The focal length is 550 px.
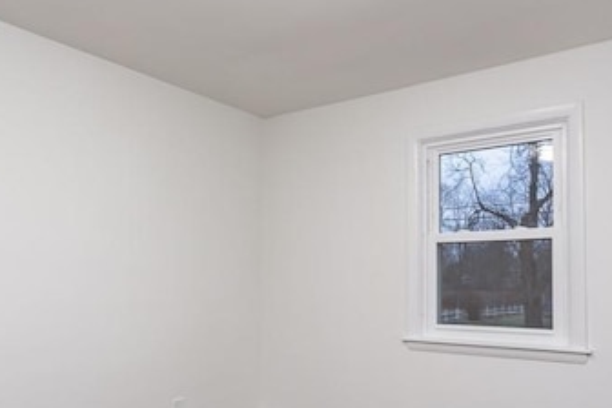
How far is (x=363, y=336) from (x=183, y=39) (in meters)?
2.00

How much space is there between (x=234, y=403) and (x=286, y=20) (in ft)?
7.95

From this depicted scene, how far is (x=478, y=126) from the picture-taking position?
314 centimetres

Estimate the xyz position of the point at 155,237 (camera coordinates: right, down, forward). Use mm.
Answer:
(-880, 206, 3193)

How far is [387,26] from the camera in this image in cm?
264

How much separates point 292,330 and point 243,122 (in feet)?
4.88

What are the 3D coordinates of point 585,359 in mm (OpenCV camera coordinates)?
(1374, 772, 2661)

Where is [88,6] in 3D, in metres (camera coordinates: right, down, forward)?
(-0.93, -0.83, 2.44)

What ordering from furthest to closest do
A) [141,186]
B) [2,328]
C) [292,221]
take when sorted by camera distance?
1. [292,221]
2. [141,186]
3. [2,328]

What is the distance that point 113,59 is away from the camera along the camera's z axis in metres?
3.01

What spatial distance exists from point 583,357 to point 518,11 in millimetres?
1652

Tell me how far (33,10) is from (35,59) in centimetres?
29

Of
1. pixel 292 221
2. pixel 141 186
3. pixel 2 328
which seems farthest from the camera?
pixel 292 221

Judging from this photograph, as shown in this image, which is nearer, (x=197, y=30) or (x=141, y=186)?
(x=197, y=30)

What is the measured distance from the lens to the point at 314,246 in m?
3.70

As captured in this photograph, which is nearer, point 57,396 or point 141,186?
point 57,396

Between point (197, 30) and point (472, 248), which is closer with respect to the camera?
point (197, 30)

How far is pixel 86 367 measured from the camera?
2.73m

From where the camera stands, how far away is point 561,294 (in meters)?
2.81

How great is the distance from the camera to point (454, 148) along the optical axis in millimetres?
3295

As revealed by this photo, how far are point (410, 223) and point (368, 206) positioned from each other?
313 millimetres

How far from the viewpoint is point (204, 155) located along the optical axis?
359 centimetres

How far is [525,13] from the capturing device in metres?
2.53
